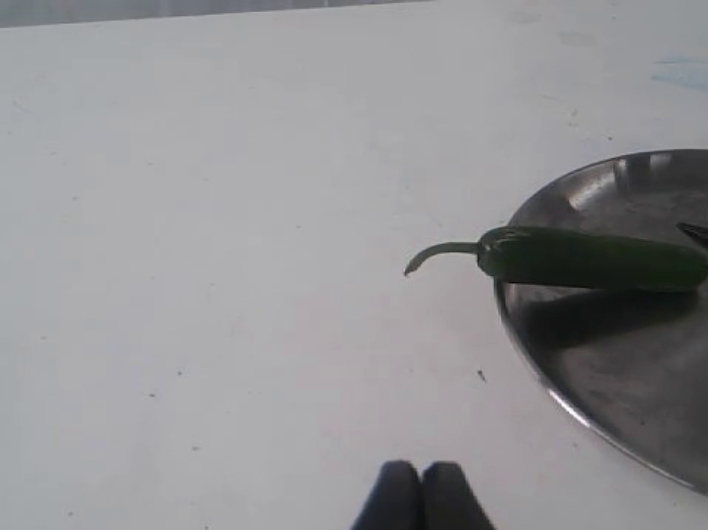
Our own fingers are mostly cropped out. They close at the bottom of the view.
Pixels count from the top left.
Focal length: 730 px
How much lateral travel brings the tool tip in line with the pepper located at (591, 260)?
right: 0.078 meters
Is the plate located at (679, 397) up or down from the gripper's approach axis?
down
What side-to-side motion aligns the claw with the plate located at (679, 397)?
right: 0.106 meters
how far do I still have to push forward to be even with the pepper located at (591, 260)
about 0.211 meters
